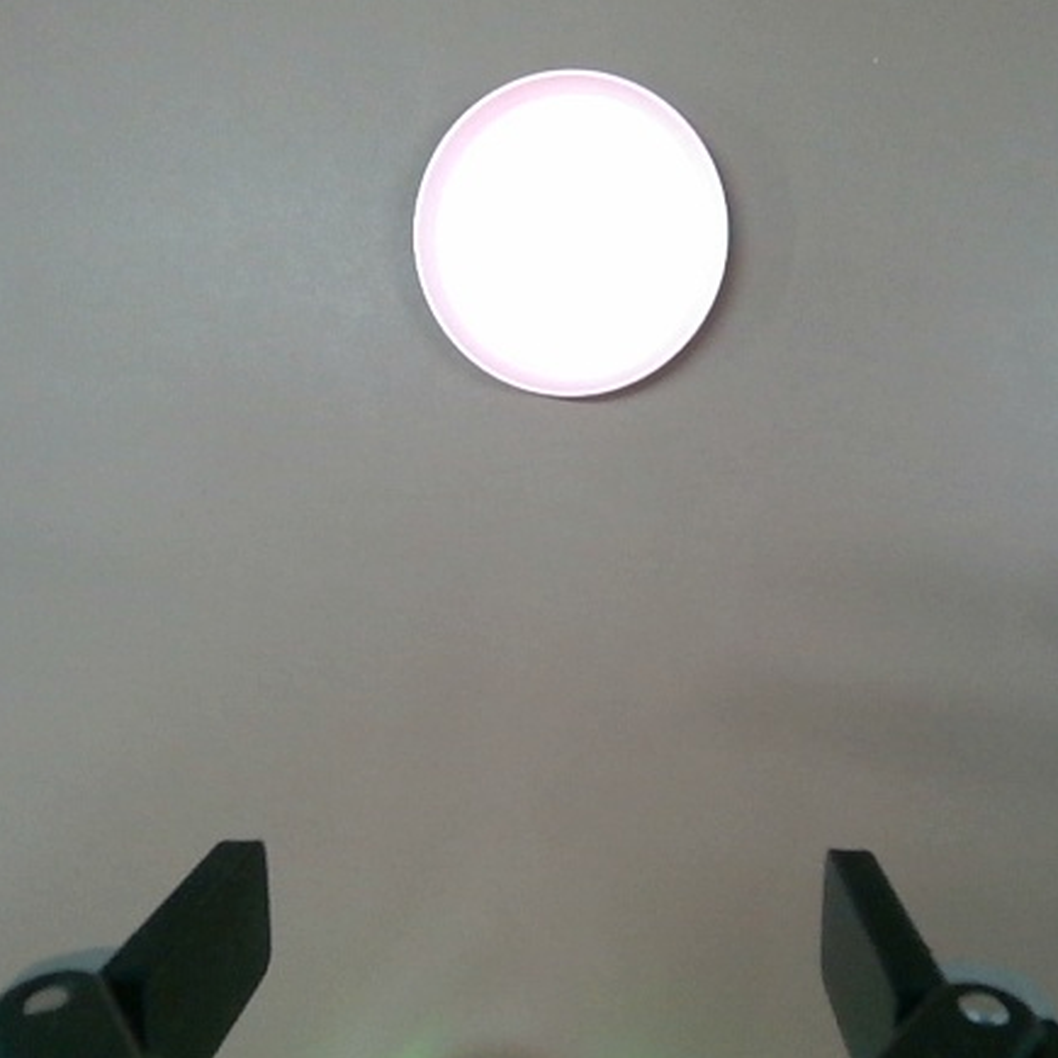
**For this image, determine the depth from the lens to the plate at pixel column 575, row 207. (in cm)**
60.2 centimetres

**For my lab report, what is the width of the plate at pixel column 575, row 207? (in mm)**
198 millimetres

